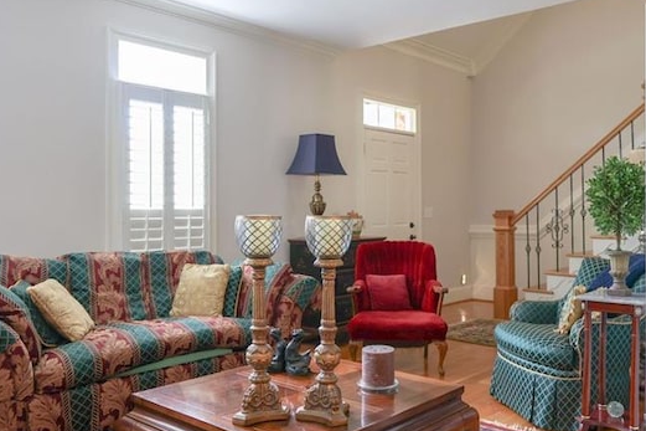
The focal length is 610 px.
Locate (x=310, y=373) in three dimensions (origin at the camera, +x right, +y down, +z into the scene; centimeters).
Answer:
(-6, 74, 286)

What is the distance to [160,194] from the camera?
459 cm

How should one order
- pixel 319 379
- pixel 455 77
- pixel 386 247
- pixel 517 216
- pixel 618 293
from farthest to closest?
pixel 455 77
pixel 517 216
pixel 386 247
pixel 618 293
pixel 319 379

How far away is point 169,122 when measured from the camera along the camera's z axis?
462 cm

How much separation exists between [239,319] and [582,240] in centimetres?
462

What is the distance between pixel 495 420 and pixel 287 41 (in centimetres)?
367

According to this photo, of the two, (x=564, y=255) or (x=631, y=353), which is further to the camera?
(x=564, y=255)

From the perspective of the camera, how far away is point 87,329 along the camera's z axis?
3.46m

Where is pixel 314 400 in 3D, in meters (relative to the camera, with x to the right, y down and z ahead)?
(-0.03, 0.68, 2.23)

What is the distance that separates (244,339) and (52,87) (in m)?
2.06

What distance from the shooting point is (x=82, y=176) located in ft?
13.7

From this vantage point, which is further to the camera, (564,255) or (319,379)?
(564,255)

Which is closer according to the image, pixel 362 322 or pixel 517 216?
pixel 362 322

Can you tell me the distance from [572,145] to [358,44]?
10.0ft

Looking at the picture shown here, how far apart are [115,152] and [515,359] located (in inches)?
118

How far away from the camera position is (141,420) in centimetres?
250

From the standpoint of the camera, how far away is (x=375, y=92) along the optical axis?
6472 mm

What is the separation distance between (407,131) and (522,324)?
367 cm

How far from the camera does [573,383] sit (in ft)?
10.4

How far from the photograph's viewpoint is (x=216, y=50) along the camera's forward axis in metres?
4.97

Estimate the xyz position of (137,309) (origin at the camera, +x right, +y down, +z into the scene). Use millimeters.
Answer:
(-1204, 610, 3991)

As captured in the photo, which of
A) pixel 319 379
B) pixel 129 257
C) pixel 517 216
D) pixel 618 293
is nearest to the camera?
pixel 319 379

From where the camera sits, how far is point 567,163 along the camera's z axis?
7.13 metres
